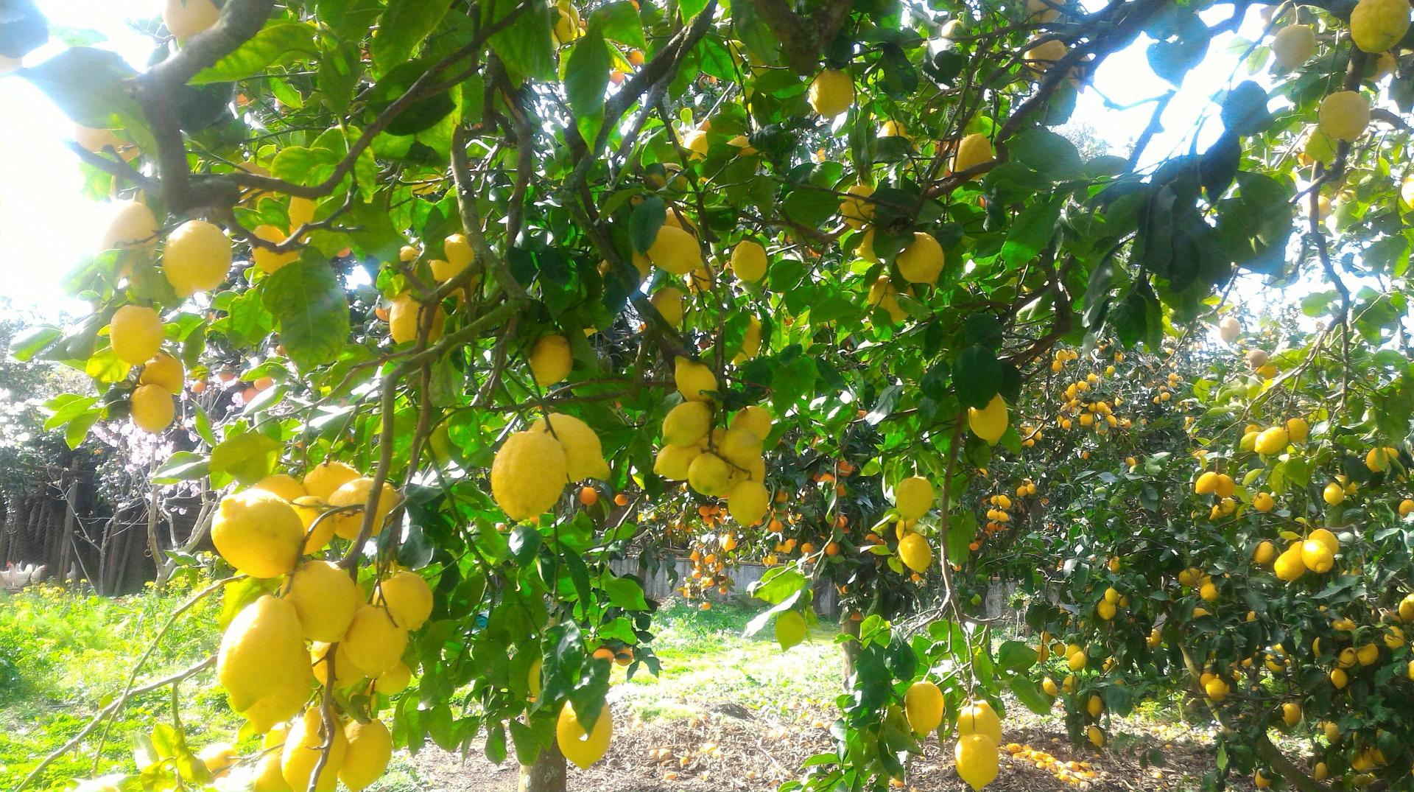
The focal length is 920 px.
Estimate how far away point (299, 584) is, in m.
0.676
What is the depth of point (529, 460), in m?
0.793
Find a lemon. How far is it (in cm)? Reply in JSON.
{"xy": [262, 652], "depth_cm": 63.7}
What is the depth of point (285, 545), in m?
0.675
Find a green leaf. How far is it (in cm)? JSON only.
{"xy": [262, 52], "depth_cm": 76.7}
